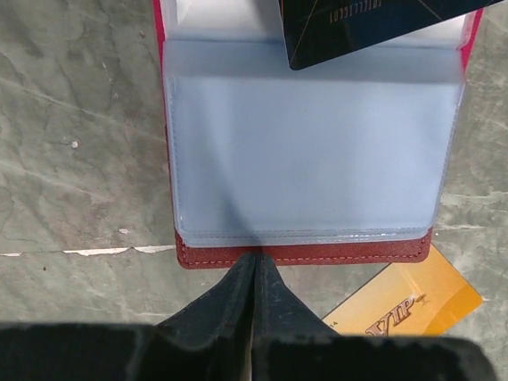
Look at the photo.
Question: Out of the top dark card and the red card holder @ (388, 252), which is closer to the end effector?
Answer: the red card holder

